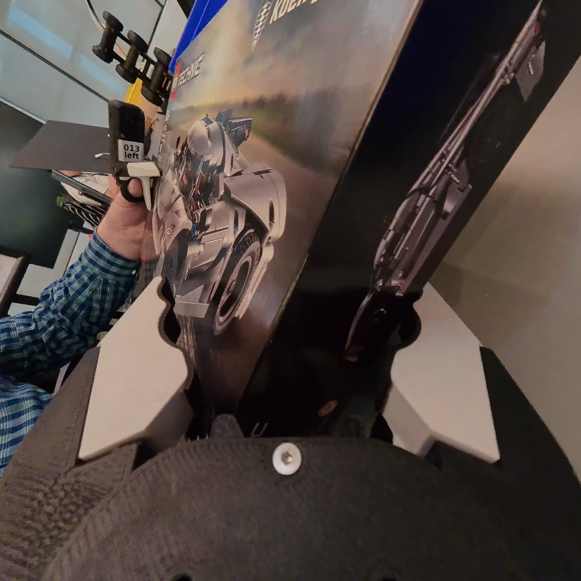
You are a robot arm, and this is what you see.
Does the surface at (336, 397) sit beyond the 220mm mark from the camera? No
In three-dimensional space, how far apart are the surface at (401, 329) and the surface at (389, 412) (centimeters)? 4.3
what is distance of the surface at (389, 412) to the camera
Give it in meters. 0.071
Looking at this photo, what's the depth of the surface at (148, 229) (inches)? 12.2
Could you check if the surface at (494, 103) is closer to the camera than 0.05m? No
